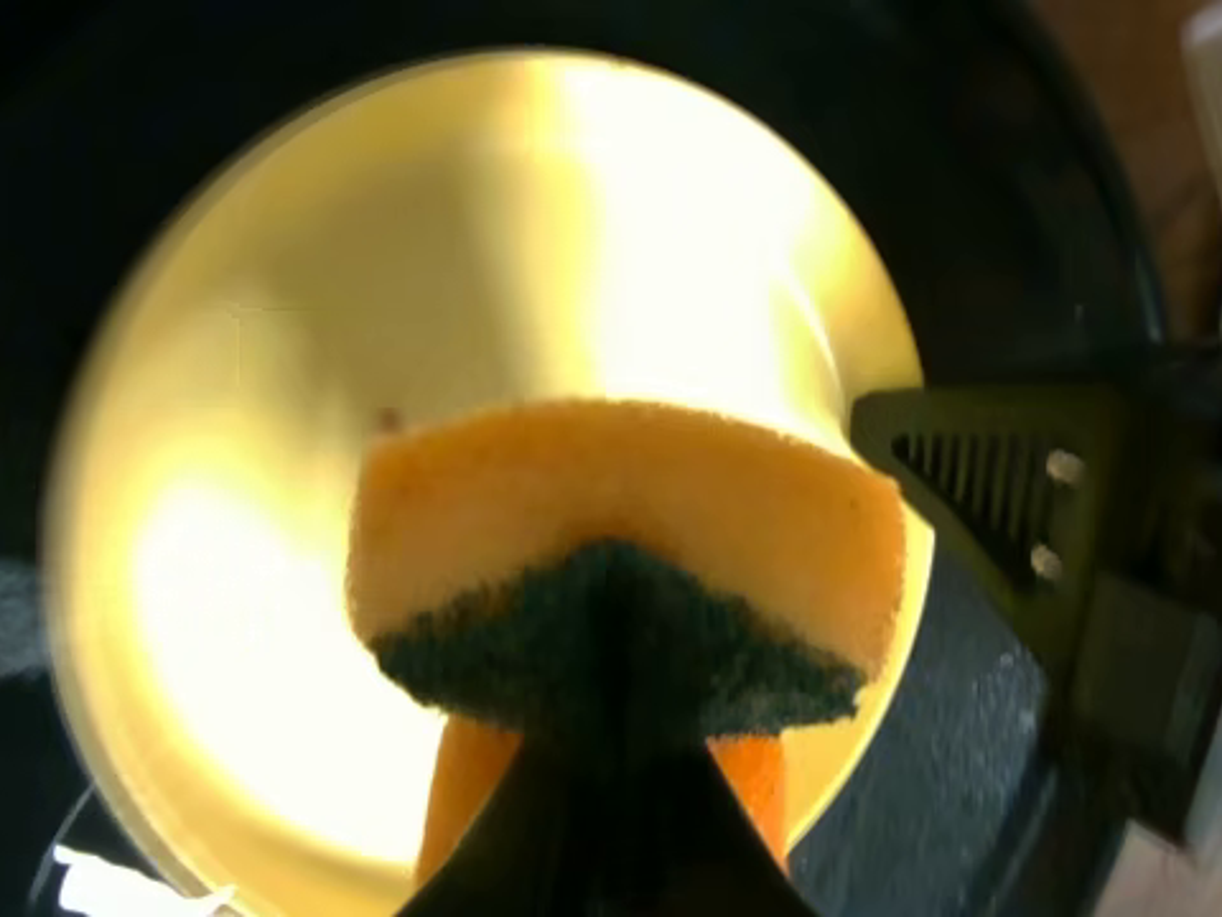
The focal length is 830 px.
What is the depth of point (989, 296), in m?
0.244
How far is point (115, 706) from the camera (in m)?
0.158
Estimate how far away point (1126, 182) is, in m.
0.264
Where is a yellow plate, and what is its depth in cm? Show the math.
Location: (523, 227)
Edge pixels: (87, 763), (737, 109)
Size in pixels = √((737 - 87)² + (763 - 109)²) = 922 px
True size ≈ 19.6 cm
Distance = focal length · true size / size in pixels = 830 · 19.6 / 922 = 17.6 cm
